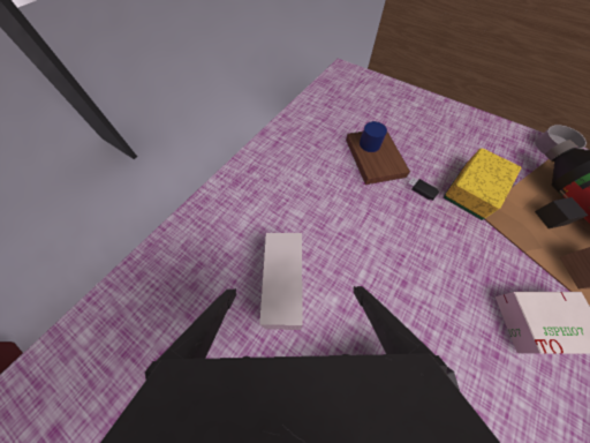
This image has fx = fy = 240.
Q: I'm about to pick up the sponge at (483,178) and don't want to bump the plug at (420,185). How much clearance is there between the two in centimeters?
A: About 0.9 cm.
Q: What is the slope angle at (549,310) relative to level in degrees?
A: About 0 degrees.
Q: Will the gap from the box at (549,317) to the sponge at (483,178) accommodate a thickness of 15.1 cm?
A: No.
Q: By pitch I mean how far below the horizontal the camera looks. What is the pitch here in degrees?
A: About 62 degrees.
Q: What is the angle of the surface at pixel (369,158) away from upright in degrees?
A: About 89 degrees.
